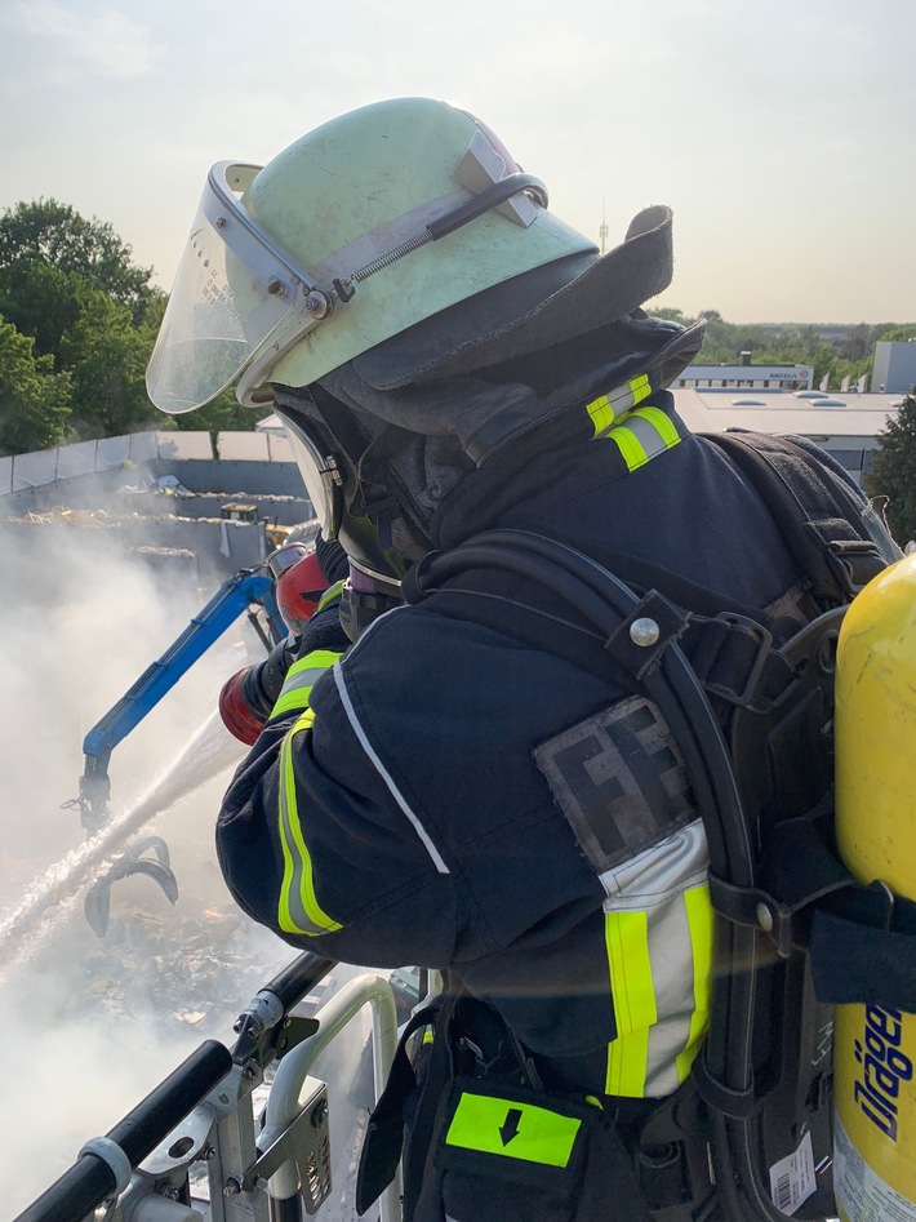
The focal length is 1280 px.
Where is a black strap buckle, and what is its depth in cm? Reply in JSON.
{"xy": [755, 665], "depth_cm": 90.9}
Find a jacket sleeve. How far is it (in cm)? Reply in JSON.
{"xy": [330, 836], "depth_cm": 93.5}
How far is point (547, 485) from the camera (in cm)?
99.4
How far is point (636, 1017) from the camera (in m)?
0.948
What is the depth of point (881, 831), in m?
0.882
